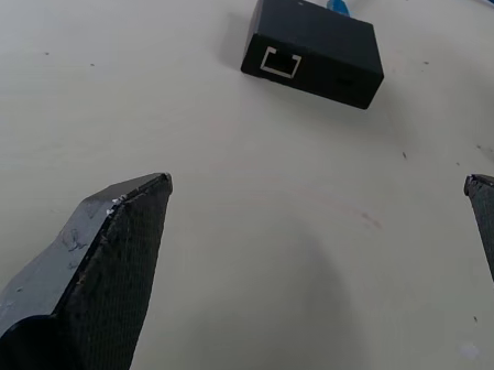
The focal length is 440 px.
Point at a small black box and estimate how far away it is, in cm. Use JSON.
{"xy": [315, 50], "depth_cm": 17.5}
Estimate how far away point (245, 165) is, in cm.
14.3
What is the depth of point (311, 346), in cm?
10.9
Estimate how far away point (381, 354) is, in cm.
11.4
